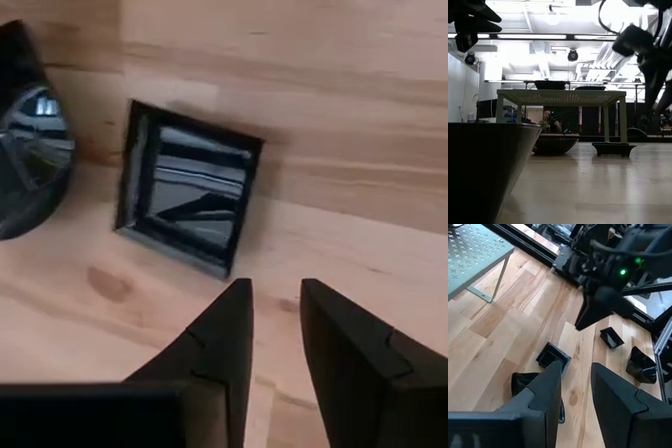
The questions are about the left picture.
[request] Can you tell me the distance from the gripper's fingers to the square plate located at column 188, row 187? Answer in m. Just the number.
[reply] 0.082
